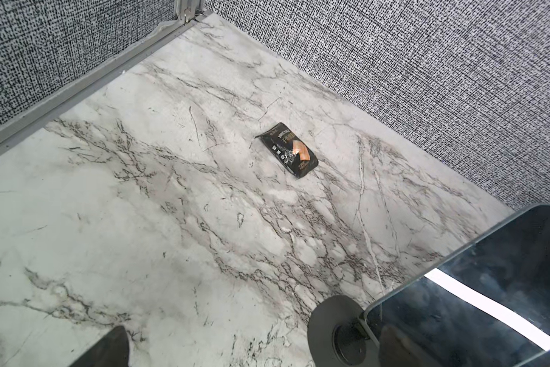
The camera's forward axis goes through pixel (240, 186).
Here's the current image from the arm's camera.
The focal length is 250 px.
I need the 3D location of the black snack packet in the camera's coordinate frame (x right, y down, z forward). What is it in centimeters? (5.5, -4.6, 31.9)
